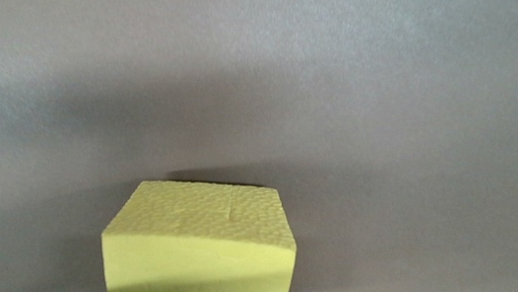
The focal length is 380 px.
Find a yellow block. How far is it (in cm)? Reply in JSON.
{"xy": [199, 255], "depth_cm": 11.3}
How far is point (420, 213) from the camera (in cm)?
18.2
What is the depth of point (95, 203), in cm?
18.4
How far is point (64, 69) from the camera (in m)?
0.17
